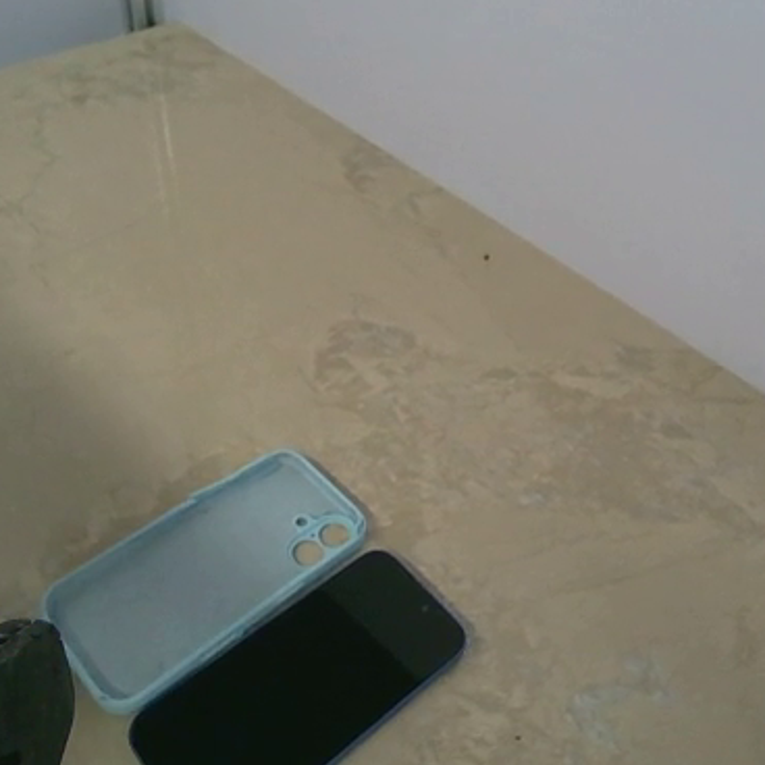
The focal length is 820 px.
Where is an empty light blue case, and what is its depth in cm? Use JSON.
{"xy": [192, 587], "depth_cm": 39.8}
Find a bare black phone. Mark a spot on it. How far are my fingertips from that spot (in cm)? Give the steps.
Where the fingertips would meet: at (436, 669), depth ~ 9.6 cm
Bare black phone: at (298, 693), depth ~ 36.2 cm
Ahead = object depth - fingertip depth = 36.2 - 9.6 = 26.6 cm
Right of the fingertips ~ -6.0 cm
Down from the fingertips ~ 10.4 cm
Total distance = sqrt(ahead**2 + right**2 + down**2) = sqrt(26.6**2 + (-6.0)**2 + 10.4**2) = 29.2 cm
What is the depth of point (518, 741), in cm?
36.6
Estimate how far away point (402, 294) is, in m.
0.57
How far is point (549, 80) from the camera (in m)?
0.55
